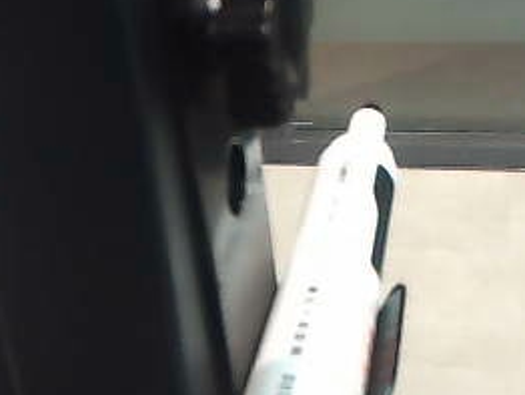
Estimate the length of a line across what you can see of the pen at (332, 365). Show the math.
Real size ~ 1.8 cm
Opposite edges: (259, 345), (396, 384)
Size in the image = sqrt((396 - 259)**2 + (384 - 345)**2) = 142 px
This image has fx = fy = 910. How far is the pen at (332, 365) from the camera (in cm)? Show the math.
Distance from the camera = focal length * real size / size in the image = 910 * 1.8 / 142 = 11.5 cm
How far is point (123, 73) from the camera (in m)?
0.084
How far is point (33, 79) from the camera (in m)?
0.086
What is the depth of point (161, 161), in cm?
9.0
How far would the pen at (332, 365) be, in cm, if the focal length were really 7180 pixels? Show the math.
Distance from the camera = focal length * real size / size in the image = 7180 * 1.8 / 142 = 91.0 cm
